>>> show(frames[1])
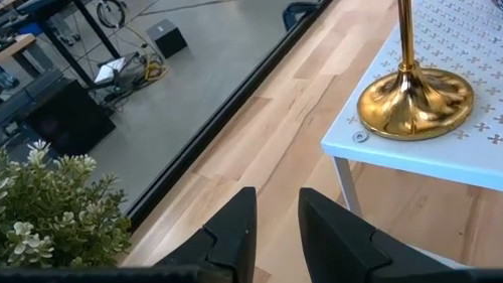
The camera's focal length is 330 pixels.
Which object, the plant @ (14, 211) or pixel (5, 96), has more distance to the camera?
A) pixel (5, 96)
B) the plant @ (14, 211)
A

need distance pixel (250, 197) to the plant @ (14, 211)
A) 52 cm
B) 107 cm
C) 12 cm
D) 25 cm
D

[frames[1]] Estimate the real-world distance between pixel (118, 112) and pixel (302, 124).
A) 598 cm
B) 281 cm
B

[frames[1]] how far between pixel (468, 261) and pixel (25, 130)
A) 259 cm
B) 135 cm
A

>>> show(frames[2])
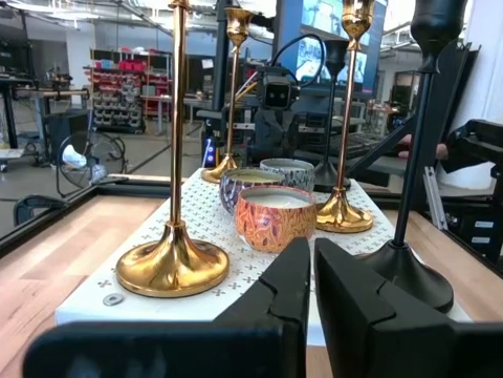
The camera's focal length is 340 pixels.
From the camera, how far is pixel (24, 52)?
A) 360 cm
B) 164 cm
A

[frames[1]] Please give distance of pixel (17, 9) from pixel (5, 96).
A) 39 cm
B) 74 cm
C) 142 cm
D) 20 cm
B

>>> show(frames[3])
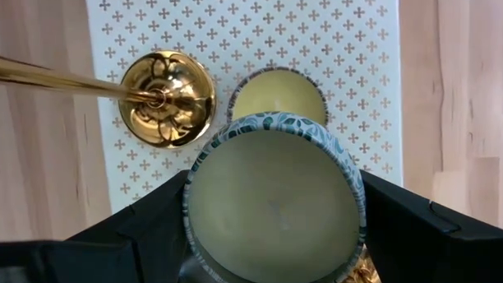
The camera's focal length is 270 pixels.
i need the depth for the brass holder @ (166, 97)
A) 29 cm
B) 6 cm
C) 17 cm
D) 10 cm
C

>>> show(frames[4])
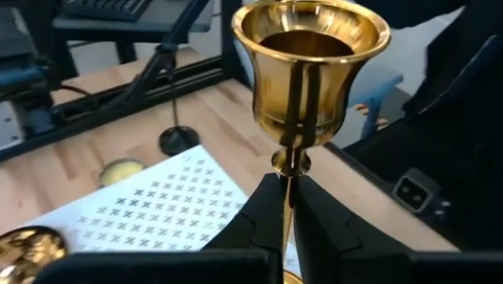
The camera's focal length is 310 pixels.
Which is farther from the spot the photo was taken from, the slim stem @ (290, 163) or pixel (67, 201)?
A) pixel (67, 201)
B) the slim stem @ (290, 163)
A

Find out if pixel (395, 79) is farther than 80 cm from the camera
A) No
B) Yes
B

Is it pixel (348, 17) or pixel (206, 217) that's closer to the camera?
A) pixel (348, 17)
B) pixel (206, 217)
A

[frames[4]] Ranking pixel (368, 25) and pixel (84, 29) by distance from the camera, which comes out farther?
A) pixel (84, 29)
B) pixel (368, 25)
A

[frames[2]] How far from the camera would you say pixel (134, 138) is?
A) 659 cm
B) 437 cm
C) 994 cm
B

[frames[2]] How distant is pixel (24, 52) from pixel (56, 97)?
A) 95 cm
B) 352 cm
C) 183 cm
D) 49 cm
D

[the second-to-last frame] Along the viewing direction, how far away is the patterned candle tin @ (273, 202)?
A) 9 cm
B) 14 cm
A

